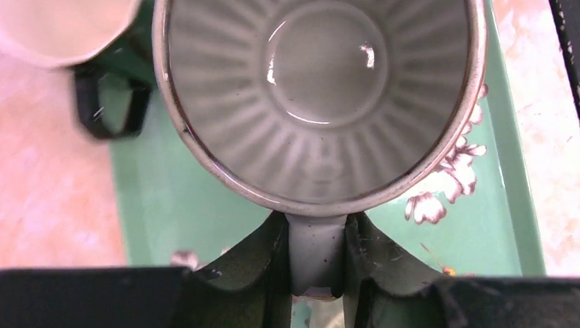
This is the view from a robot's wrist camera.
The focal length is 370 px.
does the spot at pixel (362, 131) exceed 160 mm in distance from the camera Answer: no
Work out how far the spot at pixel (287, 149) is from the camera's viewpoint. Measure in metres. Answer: approximately 0.127 m
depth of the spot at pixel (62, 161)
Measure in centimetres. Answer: approximately 30.8 cm
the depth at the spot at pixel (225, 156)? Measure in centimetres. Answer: approximately 11.4 cm
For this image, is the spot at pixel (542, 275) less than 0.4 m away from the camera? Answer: yes
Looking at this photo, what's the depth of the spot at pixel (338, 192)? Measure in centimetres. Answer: approximately 11.3 cm
